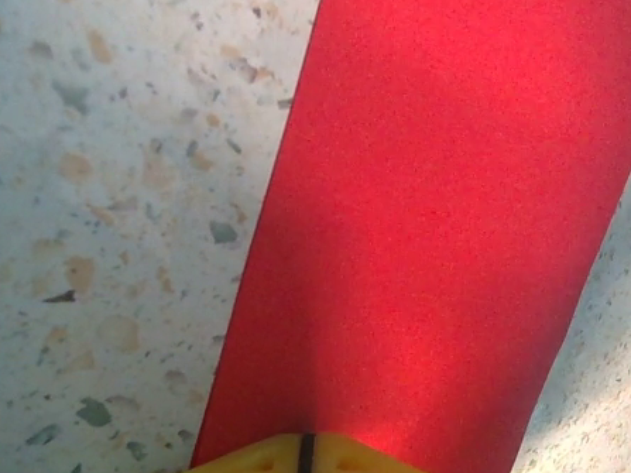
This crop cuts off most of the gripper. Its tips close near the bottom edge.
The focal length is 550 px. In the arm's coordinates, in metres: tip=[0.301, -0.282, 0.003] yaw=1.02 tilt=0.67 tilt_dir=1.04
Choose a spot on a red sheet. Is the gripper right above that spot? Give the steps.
Red sheet: at (487, 71)
Going straight down, the gripper lands at: (298, 459)
Error right in the image ≈ 0.039 m
Error up in the image ≈ 0.060 m
Image right, in the arm's axes = (cos(yaw), sin(yaw)) = (cos(1.02), sin(1.02)) = (0.523, 0.852)
Image up, in the arm's axes = (-sin(yaw), cos(yaw)) = (-0.852, 0.523)
Move = error right × image right + error up × image up = 0.039 × (0.523, 0.852) + 0.060 × (-0.852, 0.523) = (-0.031, 0.065) m
Goal = tip + move = (0.301, -0.282) + (-0.031, 0.065) = (0.270, -0.217) m
Length of the move = √((-0.031)² + 0.065²) = 0.072 m
Lined up (within 0.02 m)? 0.072 ≥ 0.02, so no
